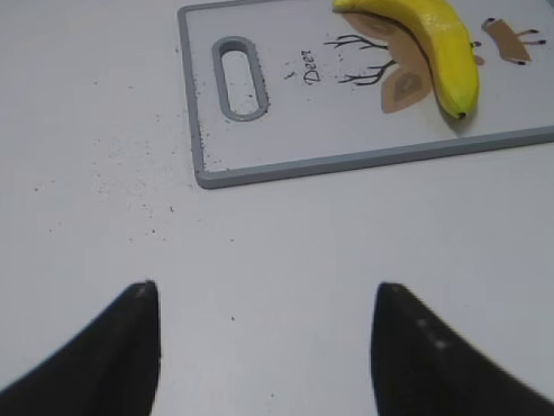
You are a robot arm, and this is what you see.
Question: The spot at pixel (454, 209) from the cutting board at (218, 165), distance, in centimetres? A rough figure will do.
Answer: 18 cm

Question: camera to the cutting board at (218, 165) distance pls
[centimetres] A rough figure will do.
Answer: 43 cm

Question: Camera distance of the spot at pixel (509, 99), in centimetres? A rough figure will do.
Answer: 46 cm

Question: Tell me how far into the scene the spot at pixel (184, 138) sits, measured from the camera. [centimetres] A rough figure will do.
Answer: 45 cm

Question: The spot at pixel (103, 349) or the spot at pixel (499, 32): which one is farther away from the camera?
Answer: the spot at pixel (499, 32)

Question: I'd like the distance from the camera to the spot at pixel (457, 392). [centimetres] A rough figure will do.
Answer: 8 cm

